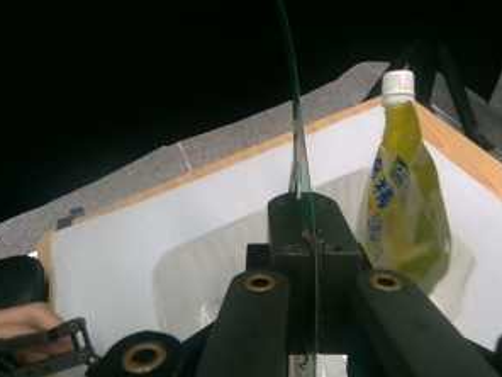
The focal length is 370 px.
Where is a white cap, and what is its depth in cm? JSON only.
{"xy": [399, 80], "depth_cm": 23.1}
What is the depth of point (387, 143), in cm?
24.4
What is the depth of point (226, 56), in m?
1.221
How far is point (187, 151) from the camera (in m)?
1.568
